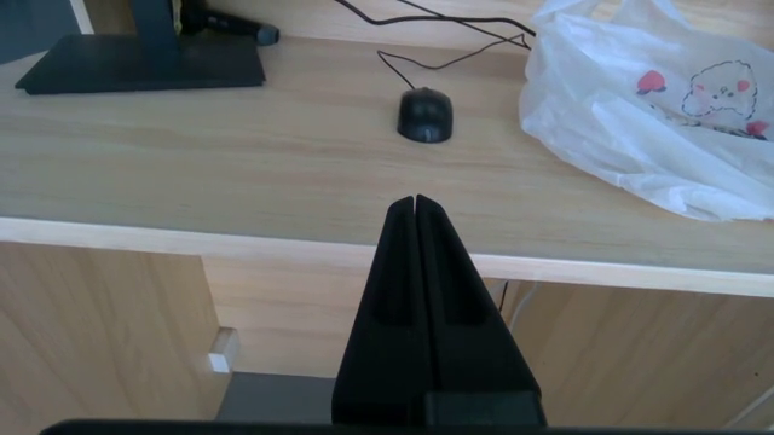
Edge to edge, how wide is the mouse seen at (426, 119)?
about 51 millimetres

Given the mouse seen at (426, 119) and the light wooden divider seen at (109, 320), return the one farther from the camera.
the light wooden divider

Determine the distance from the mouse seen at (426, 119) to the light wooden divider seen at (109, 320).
about 577 millimetres

